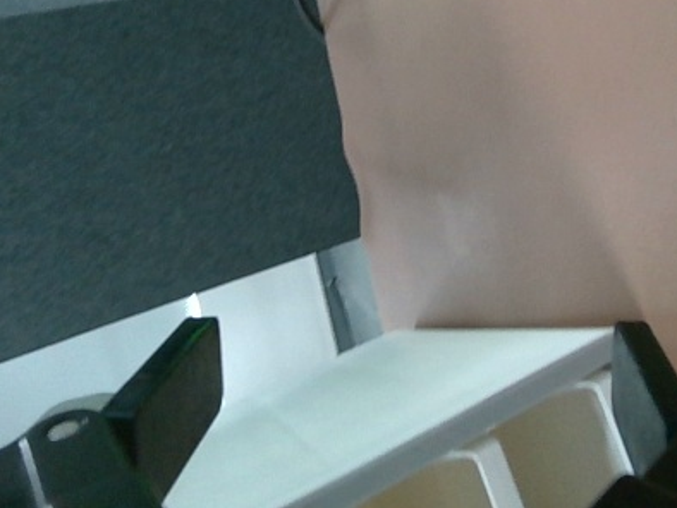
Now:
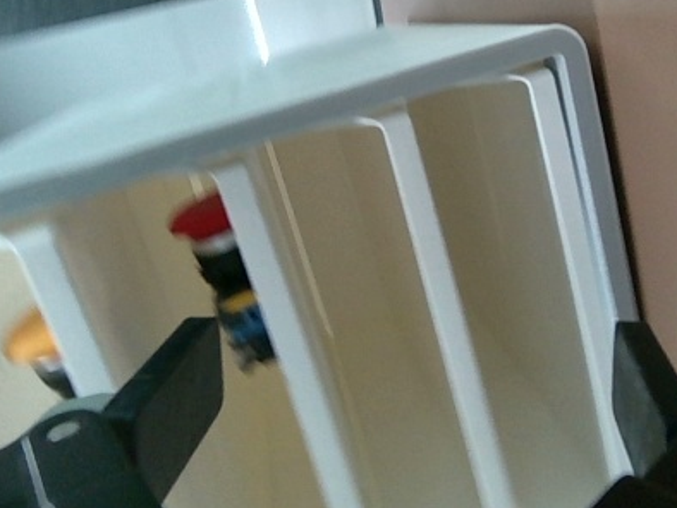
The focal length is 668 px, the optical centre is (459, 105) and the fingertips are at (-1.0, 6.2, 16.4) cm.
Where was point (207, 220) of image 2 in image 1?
out of view
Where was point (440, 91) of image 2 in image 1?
[526, 410]
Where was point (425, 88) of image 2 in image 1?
[514, 410]
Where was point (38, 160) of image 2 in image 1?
out of view
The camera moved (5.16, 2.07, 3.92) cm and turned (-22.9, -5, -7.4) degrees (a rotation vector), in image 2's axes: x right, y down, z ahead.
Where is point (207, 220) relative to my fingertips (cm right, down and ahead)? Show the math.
Match in image 1: out of view, so can't triangulate
Depth: about 28.0 cm
Right of the camera = (x - centre x) * depth / focal length = (207 - 459) * 28.0 / 668 = -10.6 cm
Down from the camera = (y - centre y) * depth / focal length = (220 - 105) * 28.0 / 668 = 4.8 cm
Offset = (right, down, depth) - fingertips = (-10.6, 4.8, 28.0) - (-1.0, 6.2, 16.4) = (-9.6, -1.4, 11.6) cm
Between the fingers? no
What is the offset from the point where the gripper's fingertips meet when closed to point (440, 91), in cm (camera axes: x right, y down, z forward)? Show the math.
Match in image 1: (526, 410)
Lens distortion: small
Without the rotation = (526, 410) rotated by (22.9, 5, 7.4) degrees = (557, 135)
Parallax in x = 557 - 440 = 117 px
Pixels from centre = 557 - 459 = 98 px
Depth = (focal length * move right - pixels from centre * move ahead) / parallax = (668 * 5.16 - 98 * 3.92) / 117 = (3446.88 - 384.16) / 117 = 3062.72 / 117 = 26.2 cm
Right of the camera = (x - centre x) * depth / focal length = (440 - 459) * 26.2 / 668 = -0.7 cm
Down from the camera = (y - centre y) * depth / focal length = (91 - 105) * 26.2 / 668 = -0.5 cm
Offset = (right, down, depth) - fingertips = (-0.7, -0.5, 26.2) - (-1.0, 6.2, 16.4) = (0.3, -6.7, 9.8) cm
Between the fingers? no
